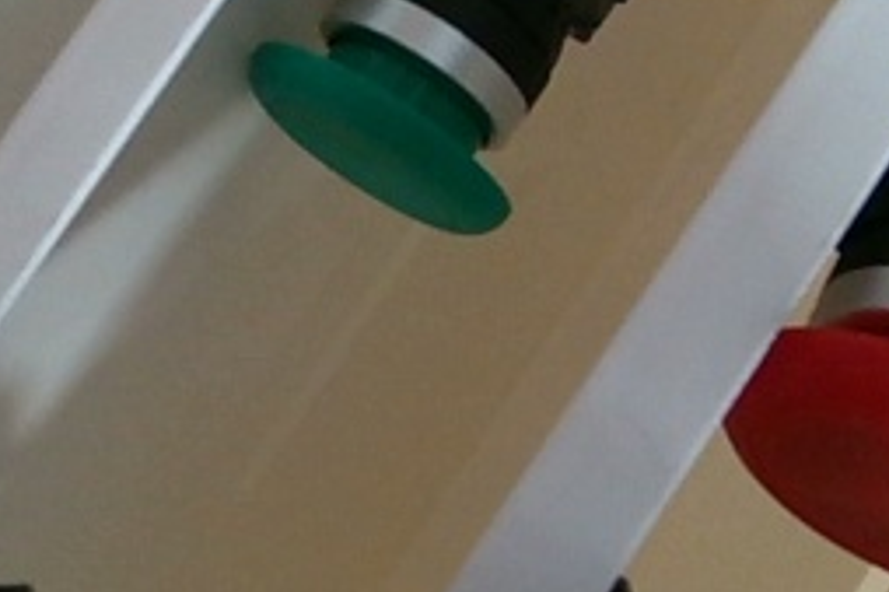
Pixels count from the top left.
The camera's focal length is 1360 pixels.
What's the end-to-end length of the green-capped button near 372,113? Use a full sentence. Measured end to end, the green-capped button near 372,113 is approximately 3.5 cm.
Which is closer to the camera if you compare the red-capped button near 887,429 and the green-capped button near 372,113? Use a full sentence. Between the red-capped button near 887,429 and the green-capped button near 372,113, the lens is nearest to the red-capped button.
